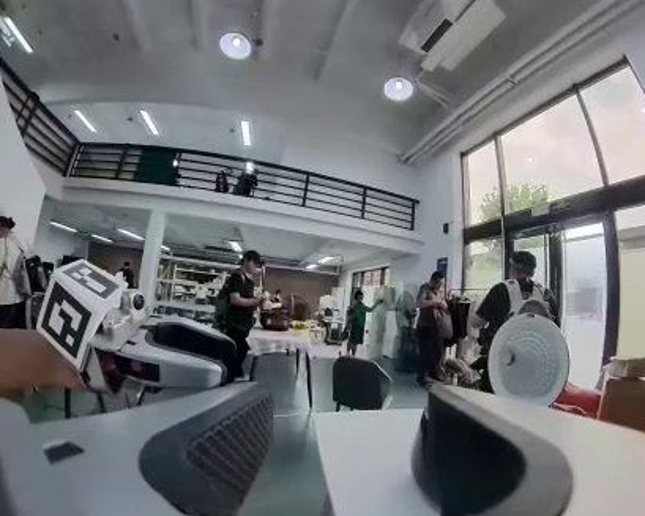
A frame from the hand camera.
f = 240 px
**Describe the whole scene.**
Several people are standing around a large, bright room with a railed upper level and tall windows on the right. Gripper jaws fill the bottom of the view, and another device with a black-and-white marker cube is on the left. There are also tables, chairs and shelves in the room.

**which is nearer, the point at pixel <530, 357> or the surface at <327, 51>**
Should be the point at pixel <530, 357>.

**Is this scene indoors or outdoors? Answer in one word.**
Indoors

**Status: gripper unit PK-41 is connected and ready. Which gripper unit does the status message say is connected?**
PK-41

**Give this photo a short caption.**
People in a high-ceilinged indoor space

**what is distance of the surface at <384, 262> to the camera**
Estimated at 6.26 m.

